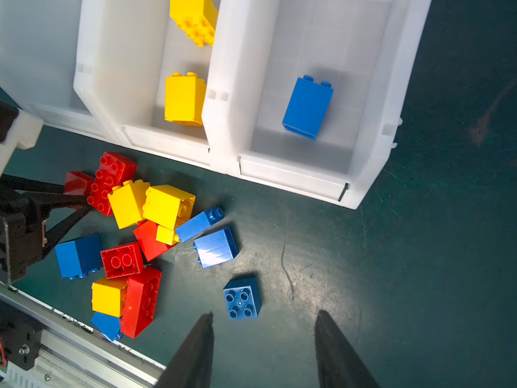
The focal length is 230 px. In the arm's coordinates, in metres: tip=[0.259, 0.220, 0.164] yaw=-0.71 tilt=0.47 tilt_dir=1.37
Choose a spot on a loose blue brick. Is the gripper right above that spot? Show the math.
Loose blue brick: pixel (241, 298)
Spot straight below the gripper: (291, 237)
Offset right in the picture ≈ -0.050 m
Offset up in the picture ≈ -0.057 m
Picture right, in the arm's axes = (cos(yaw), sin(yaw)) = (cos(-0.71), sin(-0.71)) = (0.758, -0.652)
Picture up, in the arm's axes = (-sin(yaw), cos(yaw)) = (0.652, 0.758)
Move = offset right × picture right + offset up × picture up = -0.050 × (0.758, -0.652) + (-0.057) × (0.652, 0.758) = (-0.075, -0.011) m
New position = tip + move = (0.259, 0.220) + (-0.075, -0.011) = (0.184, 0.209) m
Length of the move = √((-0.075)² + (-0.011)²) = 0.076 m
Lined up (within 0.02 m)? 0.076 ≥ 0.02, so no
